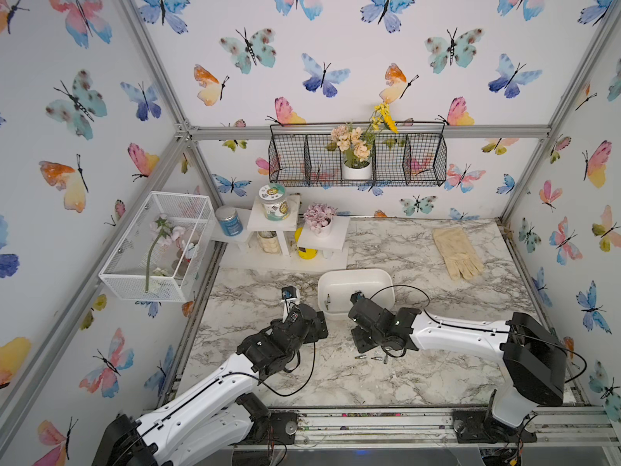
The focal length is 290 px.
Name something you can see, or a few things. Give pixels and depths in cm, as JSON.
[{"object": "yellow bottle", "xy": [306, 254], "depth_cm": 105.2}, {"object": "artificial pink flower stem", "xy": [163, 231], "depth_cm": 75.7}, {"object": "blue tin can", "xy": [231, 224], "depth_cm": 92.4}, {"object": "white wire mesh cage", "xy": [162, 246], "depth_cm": 75.6}, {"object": "pink flowers in pot", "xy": [319, 217], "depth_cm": 88.4}, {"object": "flower pot in basket", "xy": [353, 146], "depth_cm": 82.7}]
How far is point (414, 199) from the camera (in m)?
1.198
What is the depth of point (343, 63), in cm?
82.7
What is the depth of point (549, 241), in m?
0.993
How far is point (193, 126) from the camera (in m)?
0.946
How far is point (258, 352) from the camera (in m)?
0.559
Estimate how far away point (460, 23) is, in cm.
76.0
